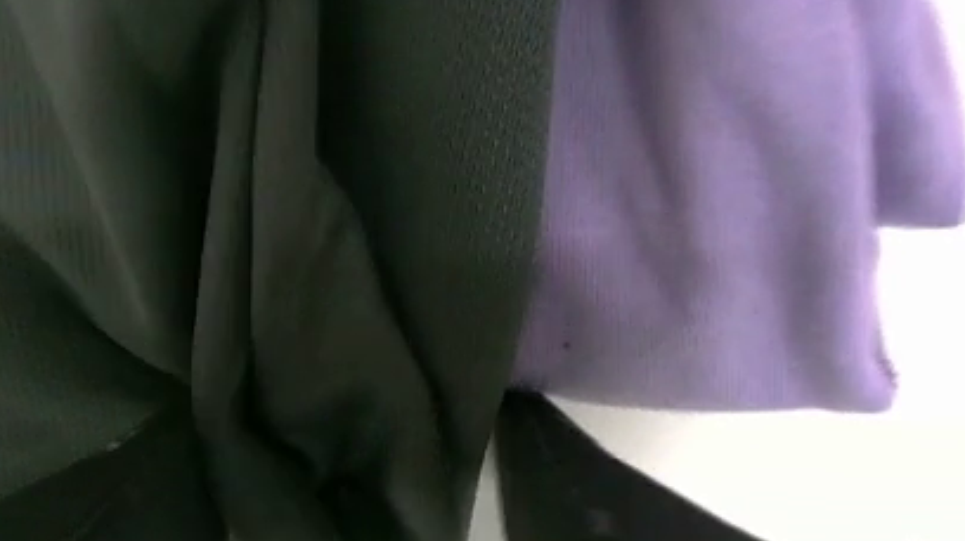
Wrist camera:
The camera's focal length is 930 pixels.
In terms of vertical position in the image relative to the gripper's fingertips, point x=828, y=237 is further up.
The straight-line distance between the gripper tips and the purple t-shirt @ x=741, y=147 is 7 centimetres.
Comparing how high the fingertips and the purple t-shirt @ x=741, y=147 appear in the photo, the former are lower.
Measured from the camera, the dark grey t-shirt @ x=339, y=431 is 12 centimetres away.
